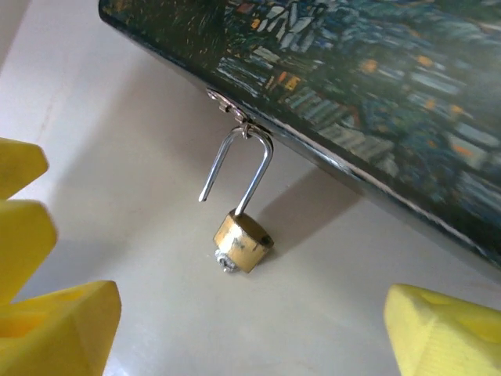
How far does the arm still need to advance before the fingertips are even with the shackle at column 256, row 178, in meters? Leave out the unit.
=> 0.073
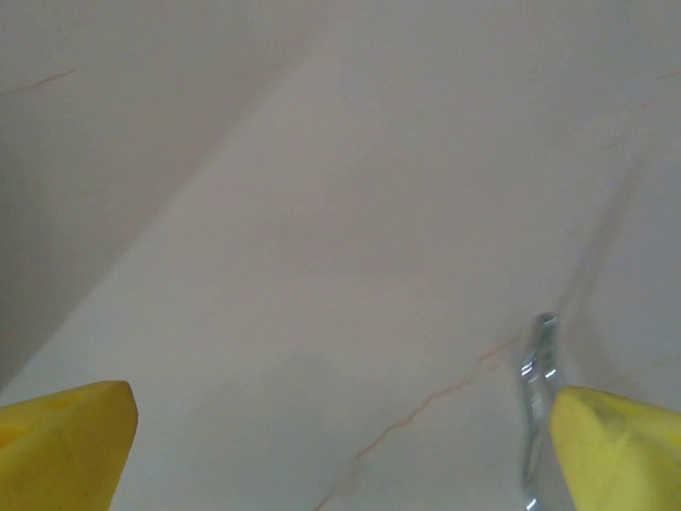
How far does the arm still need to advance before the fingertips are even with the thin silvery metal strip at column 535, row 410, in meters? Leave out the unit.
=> 0.076
